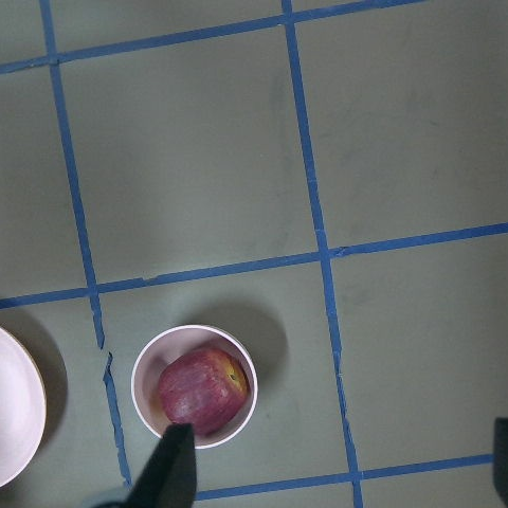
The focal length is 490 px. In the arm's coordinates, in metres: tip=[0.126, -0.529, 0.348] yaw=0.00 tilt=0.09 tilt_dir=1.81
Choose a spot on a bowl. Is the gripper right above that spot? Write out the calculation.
Bowl: pixel (192, 331)
Where the gripper would land: (327, 306)
Error right in the image ≈ -0.141 m
Error up in the image ≈ -0.023 m
Image right, in the arm's axes = (cos(yaw), sin(yaw)) = (cos(0.00), sin(0.00)) = (1.000, 0.000)
Image up, in the arm's axes = (-sin(yaw), cos(yaw)) = (0.000, 1.000)
Move = error right × image right + error up × image up = -0.141 × (1.000, 0.000) + (-0.023) × (0.000, 1.000) = (-0.141, -0.023) m
Target = tip + move = (0.126, -0.529) + (-0.141, -0.023) = (-0.015, -0.552) m
Length of the move = √((-0.141)² + (-0.023)²) = 0.143 m
Lined up (within 0.02 m)? 0.143 ≥ 0.02, so no
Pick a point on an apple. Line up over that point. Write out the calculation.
Apple: pixel (203, 392)
Where the gripper would land: (327, 306)
Error right in the image ≈ -0.119 m
Error up in the image ≈ -0.073 m
Image right, in the arm's axes = (cos(yaw), sin(yaw)) = (cos(0.00), sin(0.00)) = (1.000, 0.000)
Image up, in the arm's axes = (-sin(yaw), cos(yaw)) = (0.000, 1.000)
Move = error right × image right + error up × image up = -0.119 × (1.000, 0.000) + (-0.073) × (0.000, 1.000) = (-0.119, -0.073) m
Target = tip + move = (0.126, -0.529) + (-0.119, -0.073) = (0.007, -0.602) m
Length of the move = √((-0.119)² + (-0.073)²) = 0.140 m
Lined up before moving (within 0.02 m)? 0.140 ≥ 0.02, so no
